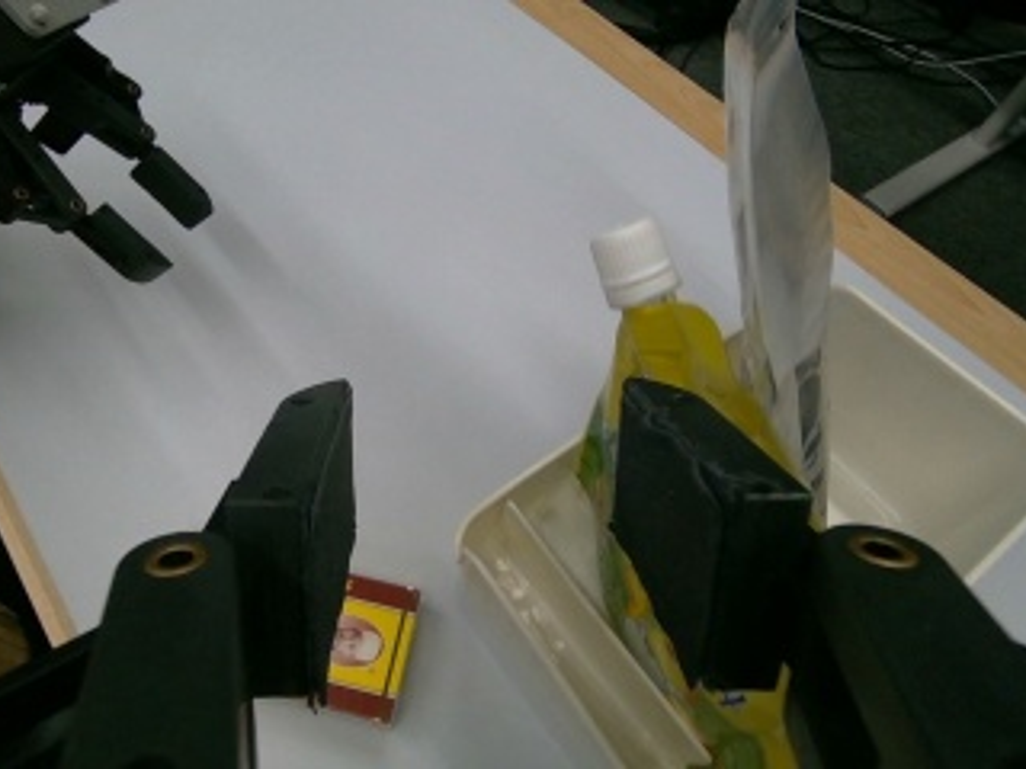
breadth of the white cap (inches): 0.7
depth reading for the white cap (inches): 7.6
